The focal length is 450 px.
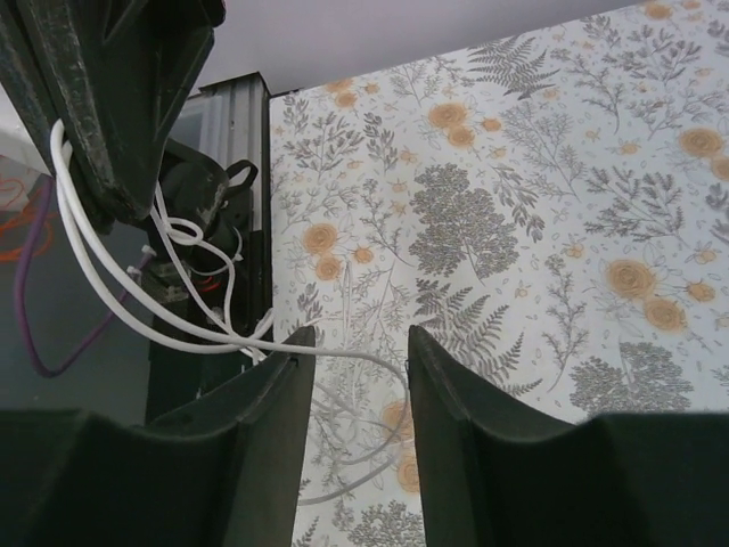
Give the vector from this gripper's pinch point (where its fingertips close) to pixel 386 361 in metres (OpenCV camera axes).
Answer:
(0.021, 0.056, 0.256)

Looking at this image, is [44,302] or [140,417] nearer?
[140,417]

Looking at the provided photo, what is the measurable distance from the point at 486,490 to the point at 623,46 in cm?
65.2

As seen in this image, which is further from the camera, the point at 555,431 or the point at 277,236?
the point at 277,236

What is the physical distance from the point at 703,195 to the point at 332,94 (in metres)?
0.447

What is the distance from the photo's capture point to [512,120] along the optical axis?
0.519 metres

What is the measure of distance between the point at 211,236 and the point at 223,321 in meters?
0.088

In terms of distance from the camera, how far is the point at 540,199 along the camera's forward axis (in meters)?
0.458

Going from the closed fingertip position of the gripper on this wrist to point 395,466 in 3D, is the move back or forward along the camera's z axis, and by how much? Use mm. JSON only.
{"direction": "forward", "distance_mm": 213}

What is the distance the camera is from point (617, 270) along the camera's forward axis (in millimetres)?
405

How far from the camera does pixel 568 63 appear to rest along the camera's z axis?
1.794 ft

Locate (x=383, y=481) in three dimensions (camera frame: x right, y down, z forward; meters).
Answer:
(0.015, 0.163, 0.359)

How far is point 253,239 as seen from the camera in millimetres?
507

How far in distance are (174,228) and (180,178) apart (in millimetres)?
44

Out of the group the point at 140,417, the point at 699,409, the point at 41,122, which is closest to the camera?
the point at 41,122

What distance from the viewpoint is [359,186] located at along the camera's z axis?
1.693ft

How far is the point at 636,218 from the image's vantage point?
427mm

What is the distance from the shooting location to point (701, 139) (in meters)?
0.455

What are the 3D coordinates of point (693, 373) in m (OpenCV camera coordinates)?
(0.261, 0.075, 0.351)

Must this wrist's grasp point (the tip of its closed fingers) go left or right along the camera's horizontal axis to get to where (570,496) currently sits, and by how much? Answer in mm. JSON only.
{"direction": "right", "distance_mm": 19}

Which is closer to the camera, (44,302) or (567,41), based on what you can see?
(44,302)

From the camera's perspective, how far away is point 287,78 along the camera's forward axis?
663 mm

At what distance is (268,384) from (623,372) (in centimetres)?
35.9

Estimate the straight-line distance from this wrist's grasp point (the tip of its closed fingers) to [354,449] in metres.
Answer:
0.258

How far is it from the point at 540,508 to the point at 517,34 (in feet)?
2.221

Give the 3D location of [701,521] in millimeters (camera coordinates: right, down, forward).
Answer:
(22, 16, 29)

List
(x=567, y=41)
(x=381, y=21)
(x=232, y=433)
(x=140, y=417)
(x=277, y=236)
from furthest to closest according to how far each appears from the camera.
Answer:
(x=381, y=21) > (x=567, y=41) > (x=277, y=236) > (x=140, y=417) > (x=232, y=433)
